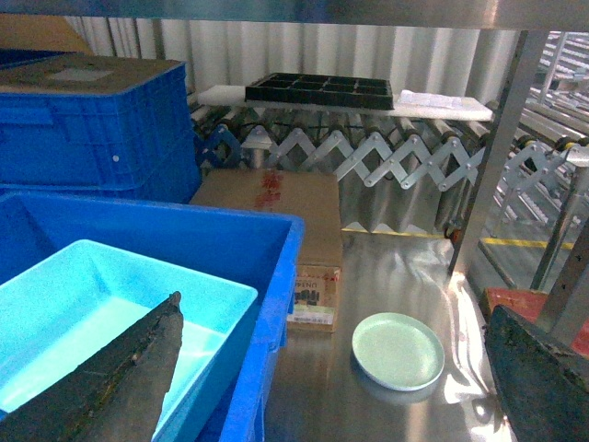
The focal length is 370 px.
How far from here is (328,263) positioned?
2.407 ft

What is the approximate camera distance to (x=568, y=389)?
0.073 meters

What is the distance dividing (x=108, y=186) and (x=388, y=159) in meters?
0.750

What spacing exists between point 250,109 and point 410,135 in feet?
1.707

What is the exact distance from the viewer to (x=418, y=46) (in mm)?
1487

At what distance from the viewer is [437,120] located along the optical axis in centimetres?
117.6

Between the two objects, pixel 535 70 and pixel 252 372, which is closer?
pixel 252 372

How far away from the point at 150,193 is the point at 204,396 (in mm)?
443

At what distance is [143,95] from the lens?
673mm

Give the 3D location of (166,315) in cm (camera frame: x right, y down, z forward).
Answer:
(-3.2, 2.1, 8.9)

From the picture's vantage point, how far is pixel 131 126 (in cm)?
63.5

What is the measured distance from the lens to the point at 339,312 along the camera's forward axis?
86.5 centimetres

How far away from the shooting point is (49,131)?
0.611 m

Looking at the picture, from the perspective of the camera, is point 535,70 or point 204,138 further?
point 204,138

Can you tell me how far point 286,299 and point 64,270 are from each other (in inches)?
15.13

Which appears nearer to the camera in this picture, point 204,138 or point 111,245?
point 111,245

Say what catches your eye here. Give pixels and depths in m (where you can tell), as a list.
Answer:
- carton (276,207)
- pale plate (399,349): 0.778 m

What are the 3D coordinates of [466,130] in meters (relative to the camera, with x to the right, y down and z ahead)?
(0.527, -0.309, 1.141)
